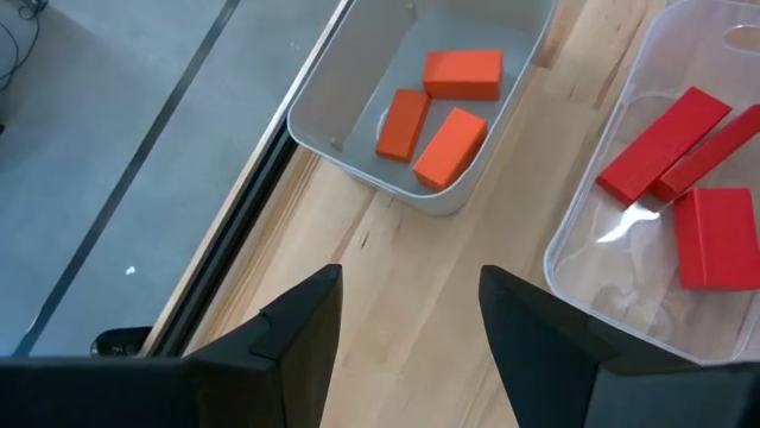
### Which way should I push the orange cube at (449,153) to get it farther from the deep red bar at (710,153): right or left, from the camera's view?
left

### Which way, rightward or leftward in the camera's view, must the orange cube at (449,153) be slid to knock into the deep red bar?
rightward

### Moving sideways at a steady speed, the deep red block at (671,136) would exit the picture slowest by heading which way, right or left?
left

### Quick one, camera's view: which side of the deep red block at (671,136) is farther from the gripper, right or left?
right

